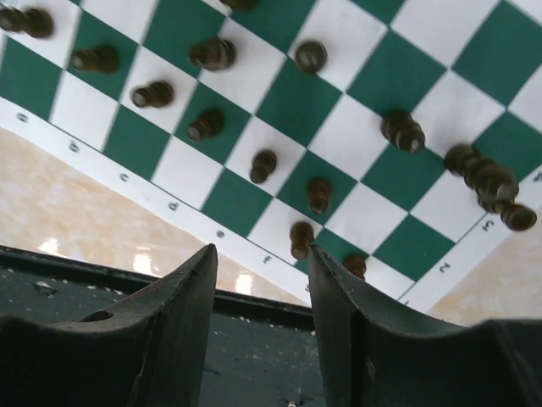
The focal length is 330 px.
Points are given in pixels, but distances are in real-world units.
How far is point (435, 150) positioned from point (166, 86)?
0.157 meters

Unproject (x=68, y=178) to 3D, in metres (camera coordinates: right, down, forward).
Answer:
(-0.141, -0.019, 0.229)

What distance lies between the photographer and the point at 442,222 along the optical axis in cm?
20.3

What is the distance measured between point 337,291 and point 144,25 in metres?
0.176

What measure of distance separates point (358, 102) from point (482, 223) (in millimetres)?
106

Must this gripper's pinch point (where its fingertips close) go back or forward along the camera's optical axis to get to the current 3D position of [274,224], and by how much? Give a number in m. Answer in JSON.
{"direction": "forward", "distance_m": 0.071}

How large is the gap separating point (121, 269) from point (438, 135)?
23.7 centimetres

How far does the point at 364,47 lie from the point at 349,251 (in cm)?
12.2

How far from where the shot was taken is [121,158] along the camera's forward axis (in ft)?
0.707

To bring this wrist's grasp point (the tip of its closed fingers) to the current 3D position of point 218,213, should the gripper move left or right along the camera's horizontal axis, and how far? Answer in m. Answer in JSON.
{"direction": "left", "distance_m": 0.031}

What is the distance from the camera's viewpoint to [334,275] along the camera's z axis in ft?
0.339

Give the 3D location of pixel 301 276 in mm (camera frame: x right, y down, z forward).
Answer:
(21, 49, 233)

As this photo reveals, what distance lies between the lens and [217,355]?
27.4 cm

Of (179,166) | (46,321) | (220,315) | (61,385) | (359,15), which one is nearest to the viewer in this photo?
(61,385)

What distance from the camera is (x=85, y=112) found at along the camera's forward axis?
20.6 centimetres

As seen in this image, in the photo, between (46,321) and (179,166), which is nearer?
(179,166)

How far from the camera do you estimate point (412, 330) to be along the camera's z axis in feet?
0.198

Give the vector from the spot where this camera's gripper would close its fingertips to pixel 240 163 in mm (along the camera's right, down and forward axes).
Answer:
(-15, -47, 57)

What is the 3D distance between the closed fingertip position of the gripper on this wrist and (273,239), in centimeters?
7.5

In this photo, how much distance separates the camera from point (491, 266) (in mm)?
211

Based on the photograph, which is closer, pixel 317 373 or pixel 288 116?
pixel 288 116

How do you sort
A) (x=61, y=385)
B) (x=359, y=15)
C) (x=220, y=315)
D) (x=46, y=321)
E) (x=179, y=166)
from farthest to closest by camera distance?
(x=46, y=321), (x=220, y=315), (x=179, y=166), (x=359, y=15), (x=61, y=385)

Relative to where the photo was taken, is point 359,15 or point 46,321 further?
point 46,321

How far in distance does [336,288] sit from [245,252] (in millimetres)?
143

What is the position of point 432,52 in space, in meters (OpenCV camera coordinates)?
(0.082, -0.077, 0.166)

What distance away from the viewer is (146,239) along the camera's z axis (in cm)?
24.1

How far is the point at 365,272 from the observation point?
0.217 meters
